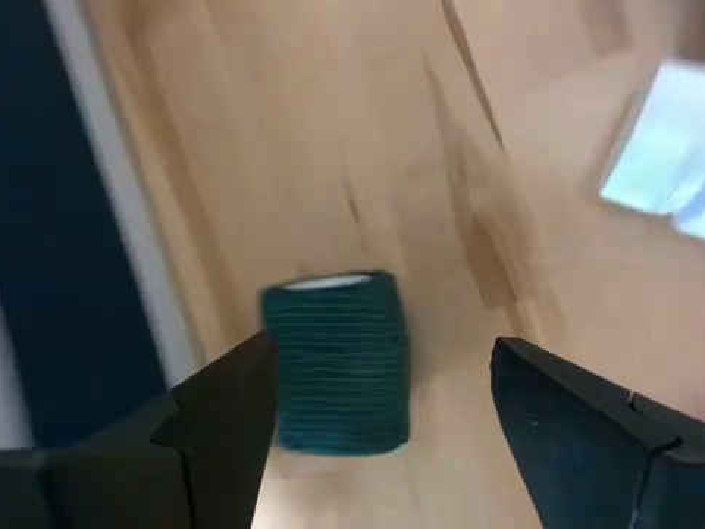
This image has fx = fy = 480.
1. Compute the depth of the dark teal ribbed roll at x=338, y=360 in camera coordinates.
Approximately 14.9 centimeters.
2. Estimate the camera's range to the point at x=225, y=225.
Approximately 20.5 centimeters.
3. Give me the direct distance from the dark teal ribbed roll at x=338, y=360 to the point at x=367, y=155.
Approximately 7.8 centimeters.
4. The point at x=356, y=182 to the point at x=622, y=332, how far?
Approximately 10.5 centimeters.
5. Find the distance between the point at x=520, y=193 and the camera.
Approximately 16.2 centimeters.
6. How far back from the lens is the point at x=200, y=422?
Approximately 6.4 centimeters.
